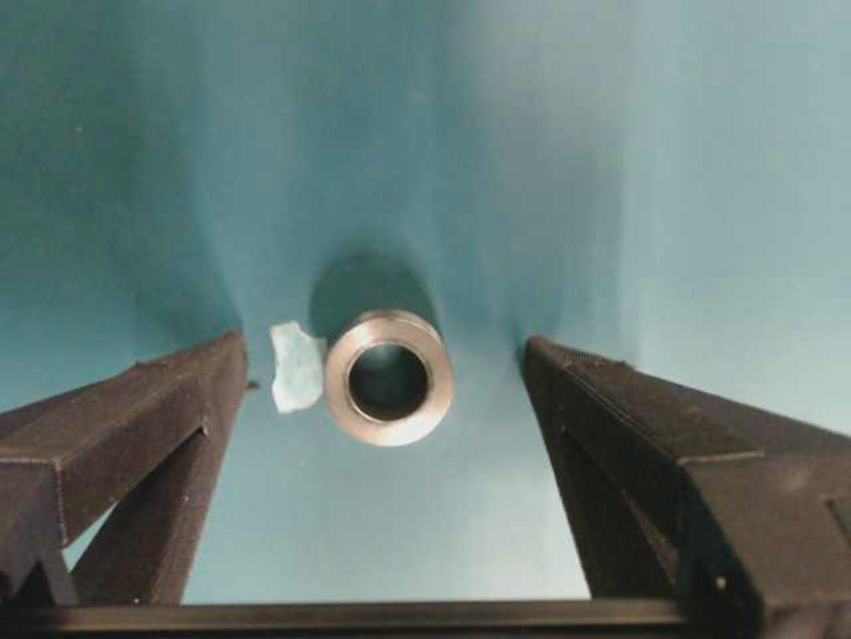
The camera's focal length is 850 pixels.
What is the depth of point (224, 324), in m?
0.167
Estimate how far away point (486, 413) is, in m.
0.173
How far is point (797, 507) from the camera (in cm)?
8.0
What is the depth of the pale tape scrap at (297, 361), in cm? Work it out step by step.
Physical size ~ 1.8 cm
Endpoints: (297, 321), (299, 410)
Size in the image = sqrt((299 - 297)**2 + (410 - 321)**2) = 89 px
Depth = focal length * physical size / size in the image = 850 * 1.8 / 89 = 17.2 cm
